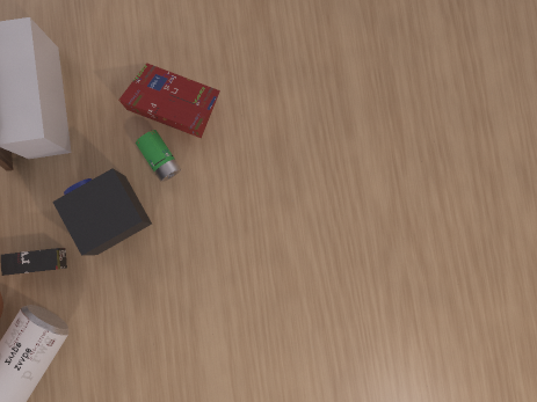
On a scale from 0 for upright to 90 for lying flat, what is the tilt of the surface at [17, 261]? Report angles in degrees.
About 90 deg.

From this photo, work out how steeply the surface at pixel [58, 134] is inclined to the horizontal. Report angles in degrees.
About 90 deg.

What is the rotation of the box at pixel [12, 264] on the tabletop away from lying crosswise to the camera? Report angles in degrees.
About 7 deg.

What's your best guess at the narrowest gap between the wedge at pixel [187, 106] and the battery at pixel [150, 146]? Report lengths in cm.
About 1 centimetre.

